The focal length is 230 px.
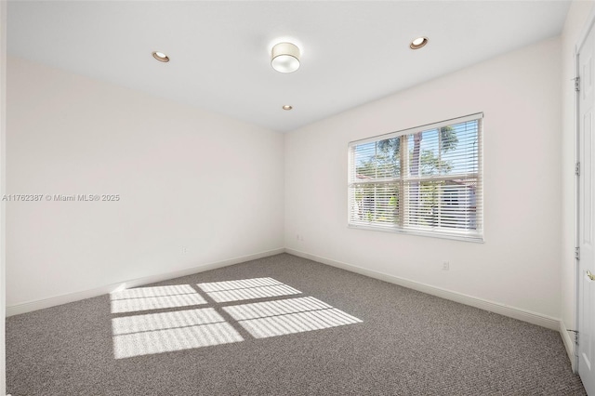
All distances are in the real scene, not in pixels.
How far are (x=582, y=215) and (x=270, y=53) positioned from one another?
298 cm

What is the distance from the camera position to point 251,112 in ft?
13.8

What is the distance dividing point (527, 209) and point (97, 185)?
5.06 metres

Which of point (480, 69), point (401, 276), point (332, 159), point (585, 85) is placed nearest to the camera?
point (585, 85)

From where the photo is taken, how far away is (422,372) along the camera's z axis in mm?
1743

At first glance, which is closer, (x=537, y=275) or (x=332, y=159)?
(x=537, y=275)

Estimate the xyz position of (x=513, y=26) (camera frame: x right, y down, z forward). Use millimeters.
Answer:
(1961, -1556, 2129)

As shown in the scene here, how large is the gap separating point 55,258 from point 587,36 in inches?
210

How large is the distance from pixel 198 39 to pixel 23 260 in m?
3.09

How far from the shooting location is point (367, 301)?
2.94 m

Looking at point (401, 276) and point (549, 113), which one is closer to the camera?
point (549, 113)

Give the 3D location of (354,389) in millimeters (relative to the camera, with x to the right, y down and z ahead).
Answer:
(387, 1298, 1586)

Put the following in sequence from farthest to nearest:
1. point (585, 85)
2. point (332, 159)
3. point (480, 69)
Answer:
point (332, 159), point (480, 69), point (585, 85)

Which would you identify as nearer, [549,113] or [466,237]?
[549,113]

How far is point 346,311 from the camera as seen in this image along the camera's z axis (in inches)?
105

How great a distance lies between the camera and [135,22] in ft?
6.77

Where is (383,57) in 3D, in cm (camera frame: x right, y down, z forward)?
(94, -154, 257)

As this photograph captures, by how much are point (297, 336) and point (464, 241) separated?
2.22m

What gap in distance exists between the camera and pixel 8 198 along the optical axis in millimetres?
2525

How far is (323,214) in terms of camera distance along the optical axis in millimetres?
4621

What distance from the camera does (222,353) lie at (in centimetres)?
196

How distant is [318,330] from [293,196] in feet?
10.7

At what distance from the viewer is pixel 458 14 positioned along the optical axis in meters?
1.98
